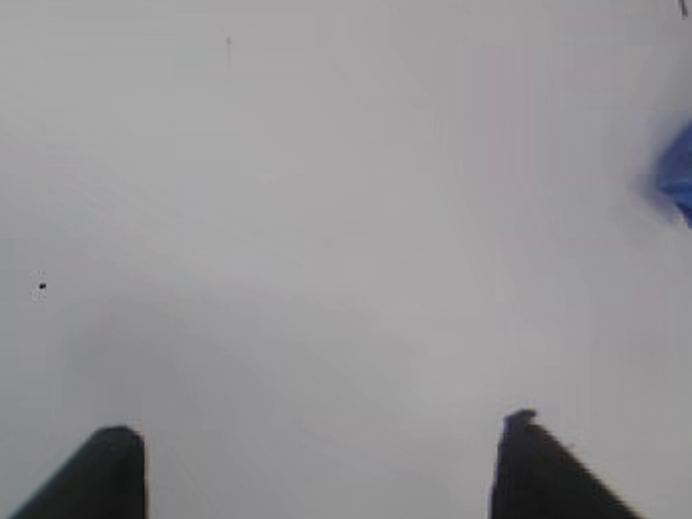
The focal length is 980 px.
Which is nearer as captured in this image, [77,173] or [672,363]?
[77,173]

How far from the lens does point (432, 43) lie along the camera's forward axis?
28.4 cm

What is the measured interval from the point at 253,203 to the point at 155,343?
1.85 inches

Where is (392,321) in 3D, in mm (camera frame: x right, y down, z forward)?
(13, 18, 290)

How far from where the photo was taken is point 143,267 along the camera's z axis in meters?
0.265

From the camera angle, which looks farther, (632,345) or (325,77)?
(632,345)

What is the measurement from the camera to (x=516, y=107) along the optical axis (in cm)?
29.5

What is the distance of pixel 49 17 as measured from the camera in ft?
0.816

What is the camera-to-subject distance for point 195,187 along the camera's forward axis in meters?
0.266

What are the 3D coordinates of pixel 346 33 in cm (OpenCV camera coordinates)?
(0.0, -6.3, 27.5)

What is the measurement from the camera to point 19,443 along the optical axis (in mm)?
260

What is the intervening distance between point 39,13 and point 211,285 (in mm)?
84

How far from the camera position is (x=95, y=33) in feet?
0.830

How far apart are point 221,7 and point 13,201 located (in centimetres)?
7.5

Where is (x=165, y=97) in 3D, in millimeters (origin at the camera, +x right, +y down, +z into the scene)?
(-48, -43, 261)

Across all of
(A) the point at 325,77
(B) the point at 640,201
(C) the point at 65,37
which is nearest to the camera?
(C) the point at 65,37

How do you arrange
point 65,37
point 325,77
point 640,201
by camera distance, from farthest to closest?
point 640,201 → point 325,77 → point 65,37

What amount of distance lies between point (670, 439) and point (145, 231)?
0.183 meters

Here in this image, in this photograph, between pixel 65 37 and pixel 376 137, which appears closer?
pixel 65 37

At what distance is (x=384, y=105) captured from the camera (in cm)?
28.1

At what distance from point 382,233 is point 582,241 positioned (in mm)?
66

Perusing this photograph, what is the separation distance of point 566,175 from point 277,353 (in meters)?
0.104

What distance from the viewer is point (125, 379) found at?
0.875 feet
